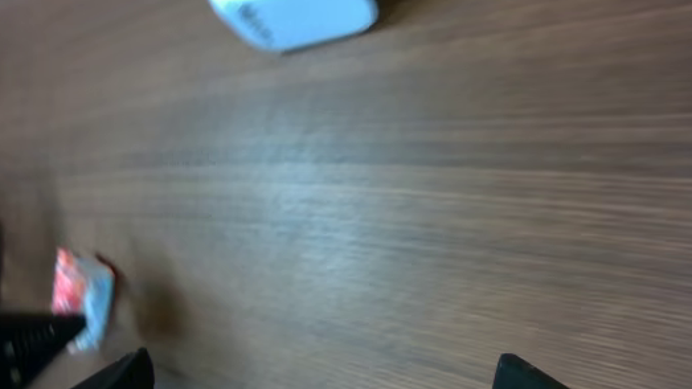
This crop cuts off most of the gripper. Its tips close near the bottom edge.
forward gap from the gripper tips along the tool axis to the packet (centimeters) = 22
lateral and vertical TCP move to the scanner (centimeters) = left by 2 and up by 8
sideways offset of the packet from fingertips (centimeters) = left by 20
